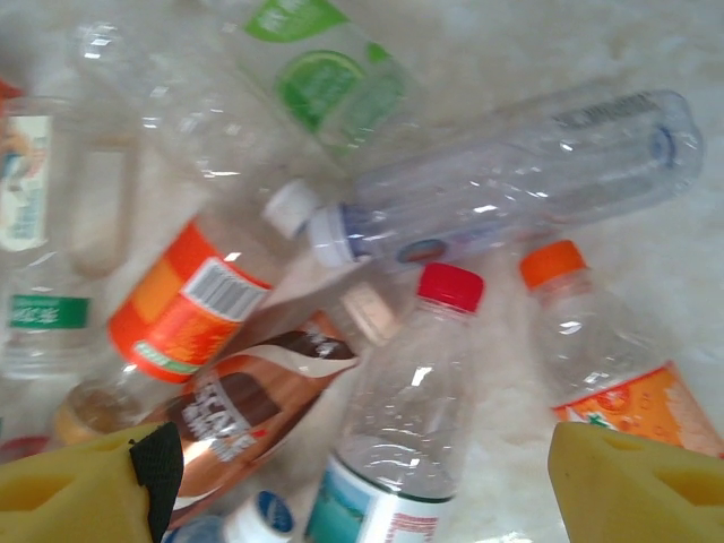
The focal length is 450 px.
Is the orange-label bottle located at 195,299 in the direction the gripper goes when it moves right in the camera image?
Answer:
No
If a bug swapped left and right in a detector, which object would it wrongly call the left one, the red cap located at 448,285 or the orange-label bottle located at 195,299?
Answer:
The red cap
